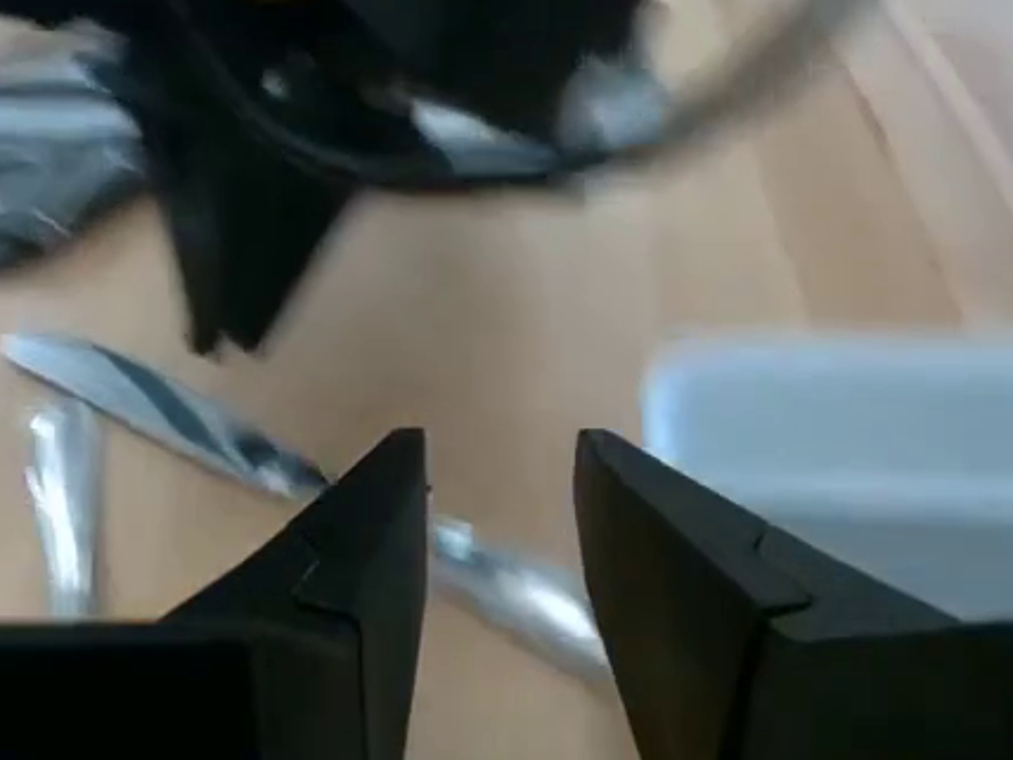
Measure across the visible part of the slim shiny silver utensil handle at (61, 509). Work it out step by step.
Real span ≈ 1.9 cm
Endpoints: (34, 509), (98, 509)
Span in the image = 98 − 34 = 64 px
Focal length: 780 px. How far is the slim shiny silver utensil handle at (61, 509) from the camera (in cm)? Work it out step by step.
Depth = focal length × real span ÷ span in the image = 780 × 1.9 ÷ 64 = 23.2 cm
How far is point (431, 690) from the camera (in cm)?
18.5
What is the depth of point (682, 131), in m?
0.311
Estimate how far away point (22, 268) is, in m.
0.280
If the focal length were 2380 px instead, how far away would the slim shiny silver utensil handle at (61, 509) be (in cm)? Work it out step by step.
Depth = focal length × real span ÷ span in the image = 2380 × 1.9 ÷ 64 = 70.7 cm
